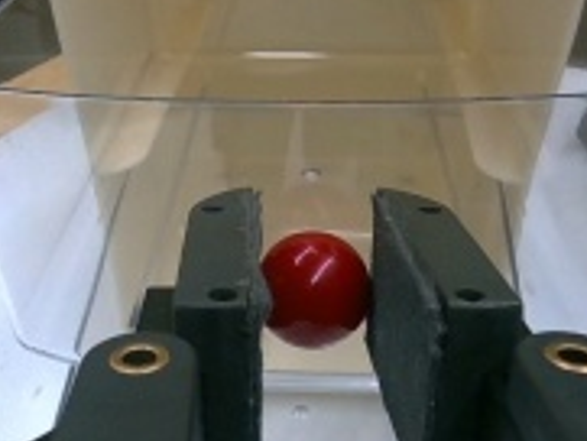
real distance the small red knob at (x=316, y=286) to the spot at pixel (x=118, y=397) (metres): 0.048
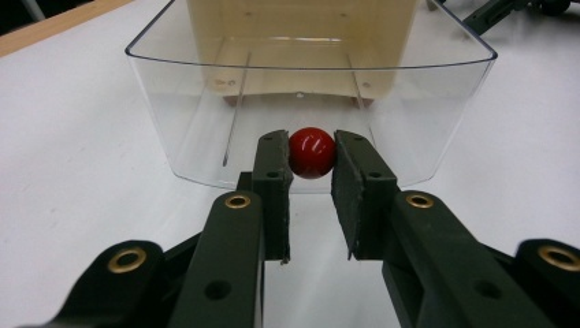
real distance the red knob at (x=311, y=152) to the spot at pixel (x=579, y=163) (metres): 0.194
